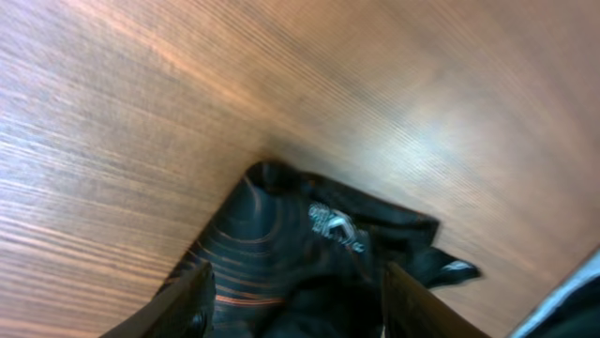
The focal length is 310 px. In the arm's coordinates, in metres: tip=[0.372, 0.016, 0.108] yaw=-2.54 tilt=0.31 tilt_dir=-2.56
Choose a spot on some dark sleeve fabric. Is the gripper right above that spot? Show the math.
Dark sleeve fabric: at (298, 240)
Going straight down, the gripper lands at: (242, 140)
Gap right in the picture: about 0.037 m
Gap up in the picture: about -0.088 m
Picture right, in the arm's axes = (cos(yaw), sin(yaw)) = (cos(-2.54), sin(-2.54)) = (-0.824, -0.566)
Picture up, in the arm's axes = (-sin(yaw), cos(yaw)) = (0.566, -0.824)
Move = gap right * picture right + gap up * picture up = 0.037 * (-0.824, -0.566) + (-0.088) * (0.566, -0.824) = (-0.080, 0.052) m
New position = tip + move = (0.372, 0.016) + (-0.080, 0.052) = (0.292, 0.068) m
Length of the move = sqrt((-0.080)^2 + 0.052^2) = 0.095 m
Lined up (within 0.02 m)? 0.095 >= 0.02, so no
